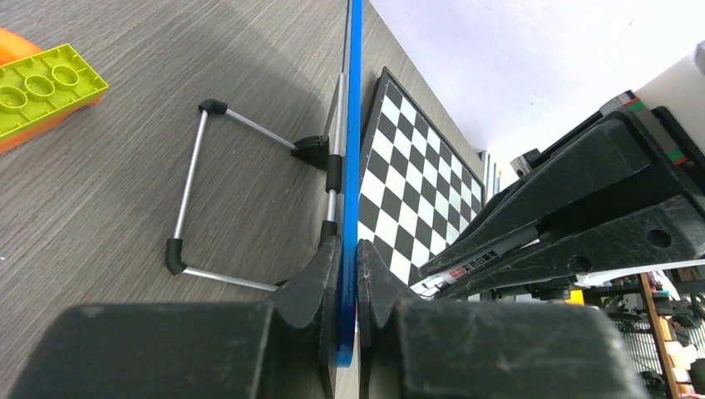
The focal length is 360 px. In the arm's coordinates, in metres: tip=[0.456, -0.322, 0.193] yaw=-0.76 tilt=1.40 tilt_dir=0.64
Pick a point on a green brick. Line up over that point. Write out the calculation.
Green brick: at (50, 81)
Spot straight below the gripper: (185, 300)
Gap right in the image ≈ -0.115 m
Gap up in the image ≈ 0.105 m
Image right, in the arm's axes = (cos(yaw), sin(yaw)) = (cos(-0.76), sin(-0.76)) = (0.725, -0.689)
Image up, in the arm's axes = (-sin(yaw), cos(yaw)) = (0.689, 0.725)
Move = gap right × image right + gap up × image up = -0.115 × (0.725, -0.689) + 0.105 × (0.689, 0.725) = (-0.011, 0.155) m
Target = tip + move = (0.456, -0.322) + (-0.011, 0.155) = (0.445, -0.167) m
Length of the move = √((-0.011)² + 0.155²) = 0.155 m
Lined up already (within 0.02 m)? 0.155 ≥ 0.02, so no
